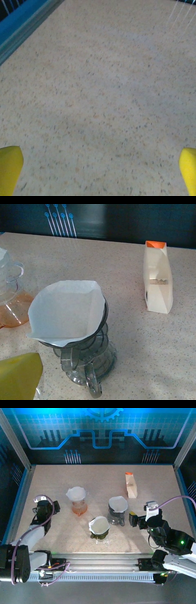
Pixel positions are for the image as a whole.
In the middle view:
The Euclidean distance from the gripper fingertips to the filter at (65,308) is 18.7cm.
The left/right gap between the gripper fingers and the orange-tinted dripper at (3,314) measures 27.3cm to the left.
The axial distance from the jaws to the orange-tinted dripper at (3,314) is 25.6cm.
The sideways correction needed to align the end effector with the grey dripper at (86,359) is 5.7cm to the left.
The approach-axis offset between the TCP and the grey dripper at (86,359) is 12.2cm.
